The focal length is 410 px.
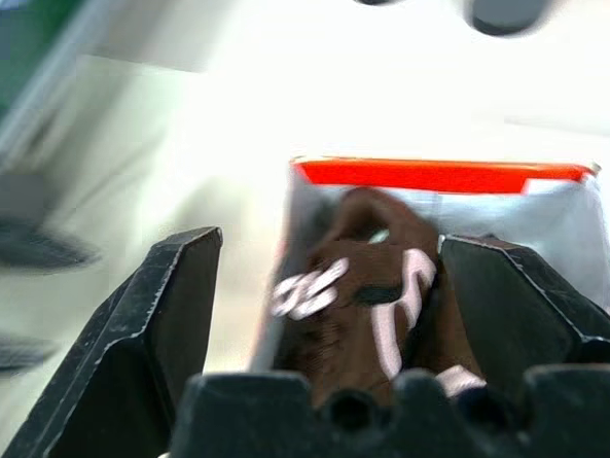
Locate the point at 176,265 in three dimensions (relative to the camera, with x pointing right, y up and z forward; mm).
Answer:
(-23, -6, 71)

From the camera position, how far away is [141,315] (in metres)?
0.061

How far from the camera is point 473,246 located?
0.090m

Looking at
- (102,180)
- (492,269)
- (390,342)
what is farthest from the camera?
(102,180)

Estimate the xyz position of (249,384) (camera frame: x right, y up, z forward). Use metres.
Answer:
(-0.007, -0.020, 0.052)

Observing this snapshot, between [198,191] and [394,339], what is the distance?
0.187m

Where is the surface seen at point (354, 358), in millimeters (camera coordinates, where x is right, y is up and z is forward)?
(21, -55, 174)

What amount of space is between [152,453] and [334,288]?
0.128 m

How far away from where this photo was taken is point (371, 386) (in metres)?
0.169

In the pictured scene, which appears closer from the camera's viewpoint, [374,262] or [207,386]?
[207,386]

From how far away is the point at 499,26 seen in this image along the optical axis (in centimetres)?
29.7

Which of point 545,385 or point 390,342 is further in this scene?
point 390,342

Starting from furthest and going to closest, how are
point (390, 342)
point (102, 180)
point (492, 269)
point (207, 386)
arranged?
point (102, 180) → point (390, 342) → point (492, 269) → point (207, 386)

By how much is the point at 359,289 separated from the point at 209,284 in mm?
105

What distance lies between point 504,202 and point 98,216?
0.911 feet

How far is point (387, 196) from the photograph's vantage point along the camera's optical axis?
20.7 centimetres

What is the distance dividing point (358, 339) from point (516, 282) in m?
0.111

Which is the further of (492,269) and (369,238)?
(369,238)

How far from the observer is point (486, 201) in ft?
0.661

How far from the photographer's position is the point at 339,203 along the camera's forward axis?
8.54 inches

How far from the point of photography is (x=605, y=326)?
0.201ft

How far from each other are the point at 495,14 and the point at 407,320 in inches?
9.59

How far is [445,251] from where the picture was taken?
0.354 feet
